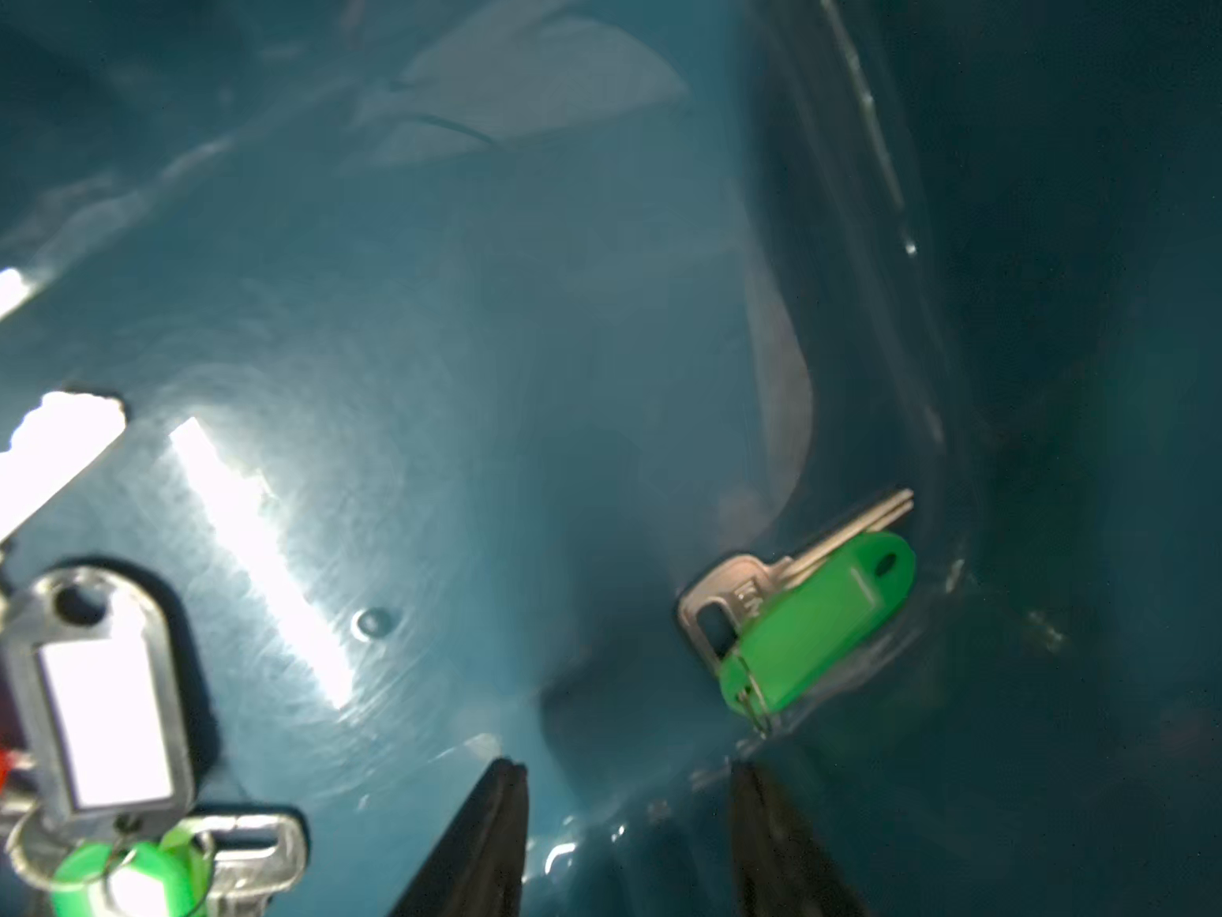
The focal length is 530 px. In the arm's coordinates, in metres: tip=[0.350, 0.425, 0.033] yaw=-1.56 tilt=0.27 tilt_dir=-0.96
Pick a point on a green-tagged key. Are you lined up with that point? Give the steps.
Green-tagged key: at (155, 886)
Spot straight below the gripper: (609, 709)
Gap right in the picture: about -0.088 m
Gap up in the picture: about -0.022 m
Picture right, in the arm's axes = (cos(yaw), sin(yaw)) = (cos(-1.56), sin(-1.56)) = (0.011, -1.000)
Picture up, in the arm's axes = (-sin(yaw), cos(yaw)) = (1.000, 0.011)
Move = gap right * picture right + gap up * picture up = -0.088 * (0.011, -1.000) + (-0.022) * (1.000, 0.011) = (-0.023, 0.088) m
Target = tip + move = (0.350, 0.425) + (-0.023, 0.088) = (0.327, 0.513) m
Length of the move = sqrt((-0.023)^2 + 0.088^2) = 0.091 m
Lined up (within 0.02 m)? 0.091 >= 0.02, so no
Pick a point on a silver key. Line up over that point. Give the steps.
Silver key: at (740, 584)
Spot straight below the gripper: (609, 709)
Gap right in the picture: about 0.027 m
Gap up in the picture: about 0.025 m
Picture right, in the arm's axes = (cos(yaw), sin(yaw)) = (cos(-1.56), sin(-1.56)) = (0.011, -1.000)
Picture up, in the arm's axes = (-sin(yaw), cos(yaw)) = (1.000, 0.011)
Move = gap right * picture right + gap up * picture up = 0.027 * (0.011, -1.000) + 0.025 * (1.000, 0.011) = (0.025, -0.027) m
Target = tip + move = (0.350, 0.425) + (0.025, -0.027) = (0.375, 0.398) m
Length of the move = sqrt(0.025^2 + (-0.027)^2) = 0.037 m
Lined up before the move (within 0.02 m)? 0.037 >= 0.02, so no
